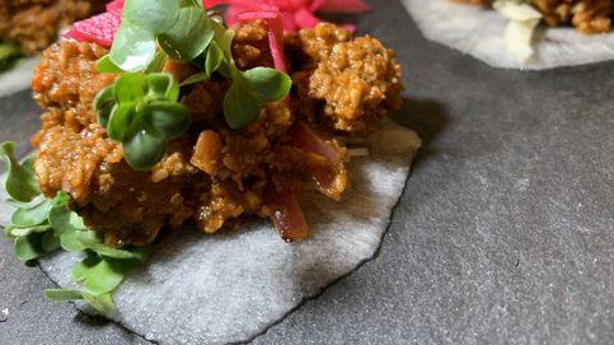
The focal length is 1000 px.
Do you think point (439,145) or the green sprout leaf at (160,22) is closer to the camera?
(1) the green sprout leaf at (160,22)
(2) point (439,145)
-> (1) the green sprout leaf at (160,22)
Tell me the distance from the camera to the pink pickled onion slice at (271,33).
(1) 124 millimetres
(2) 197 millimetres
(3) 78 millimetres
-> (2) 197 millimetres
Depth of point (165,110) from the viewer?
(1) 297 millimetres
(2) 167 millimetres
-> (2) 167 millimetres
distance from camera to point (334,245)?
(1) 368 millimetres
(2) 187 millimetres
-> (2) 187 millimetres
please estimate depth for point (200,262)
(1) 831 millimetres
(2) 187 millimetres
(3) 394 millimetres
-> (2) 187 millimetres
